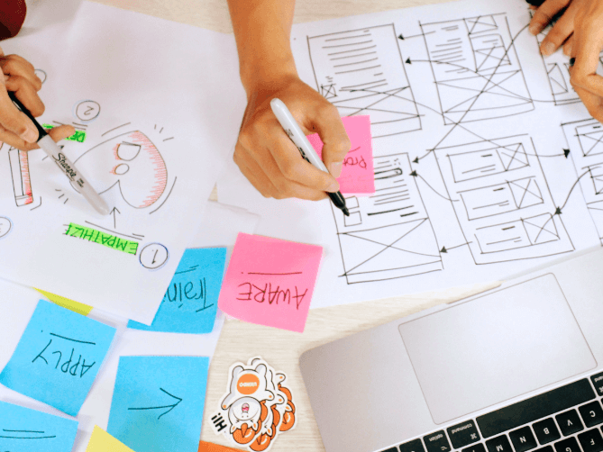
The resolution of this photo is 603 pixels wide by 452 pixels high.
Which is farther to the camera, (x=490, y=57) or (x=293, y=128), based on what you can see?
(x=490, y=57)

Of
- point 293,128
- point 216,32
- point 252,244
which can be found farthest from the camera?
point 216,32

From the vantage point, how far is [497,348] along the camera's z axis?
1.59 feet

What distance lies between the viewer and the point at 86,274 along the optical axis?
57 cm

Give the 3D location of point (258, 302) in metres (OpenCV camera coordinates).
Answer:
(-0.05, 0.08, 0.53)

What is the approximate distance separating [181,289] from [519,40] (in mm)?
530

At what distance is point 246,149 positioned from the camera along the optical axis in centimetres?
53

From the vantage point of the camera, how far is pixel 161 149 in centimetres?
61

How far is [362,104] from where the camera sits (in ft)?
1.97

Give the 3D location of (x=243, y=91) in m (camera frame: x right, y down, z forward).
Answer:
(-0.07, -0.17, 0.62)

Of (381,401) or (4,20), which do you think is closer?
(381,401)

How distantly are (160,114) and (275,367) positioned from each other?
34 centimetres

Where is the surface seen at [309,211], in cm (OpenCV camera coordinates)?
(1, -2, 56)

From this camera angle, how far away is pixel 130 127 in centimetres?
62

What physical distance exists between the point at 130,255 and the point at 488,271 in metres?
0.41

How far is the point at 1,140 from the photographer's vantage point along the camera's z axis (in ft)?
2.09

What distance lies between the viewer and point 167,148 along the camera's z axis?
24.0 inches

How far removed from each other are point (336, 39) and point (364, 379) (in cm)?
43

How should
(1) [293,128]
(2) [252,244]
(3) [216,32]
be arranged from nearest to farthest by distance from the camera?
(1) [293,128] < (2) [252,244] < (3) [216,32]

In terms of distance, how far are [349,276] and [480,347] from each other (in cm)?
16

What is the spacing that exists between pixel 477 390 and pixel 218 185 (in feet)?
1.21

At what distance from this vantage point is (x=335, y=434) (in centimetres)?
48

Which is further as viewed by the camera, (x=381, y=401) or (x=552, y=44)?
(x=552, y=44)
